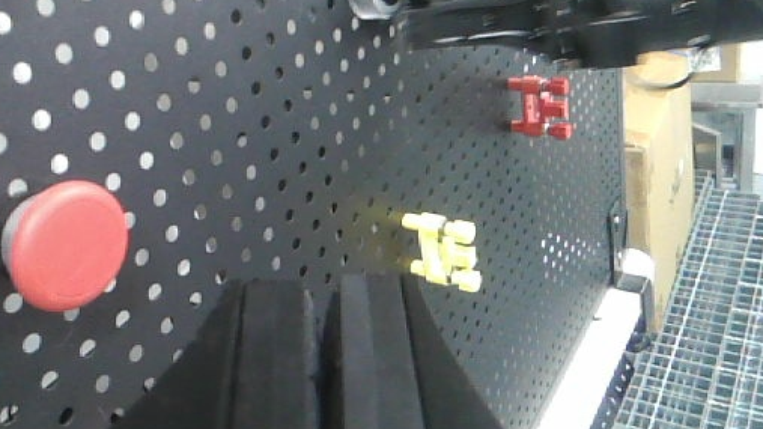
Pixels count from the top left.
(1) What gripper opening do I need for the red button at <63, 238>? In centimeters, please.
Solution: roughly 4.0 cm
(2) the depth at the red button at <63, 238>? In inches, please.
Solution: Its depth is about 9.0 in.
